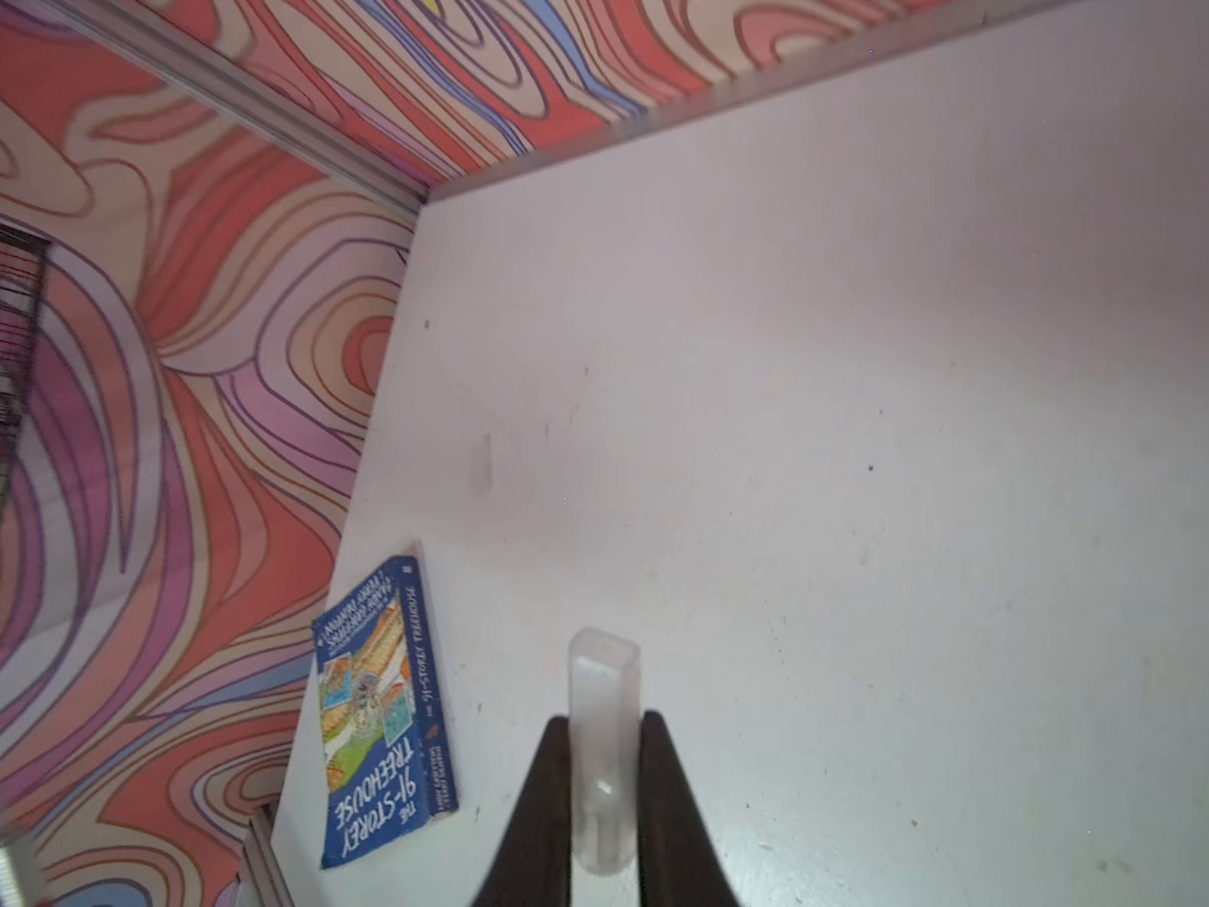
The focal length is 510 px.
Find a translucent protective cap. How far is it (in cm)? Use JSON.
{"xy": [613, 666], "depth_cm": 9.6}
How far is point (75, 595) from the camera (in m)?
0.487
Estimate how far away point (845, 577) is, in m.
0.231
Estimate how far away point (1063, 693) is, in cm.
17.9
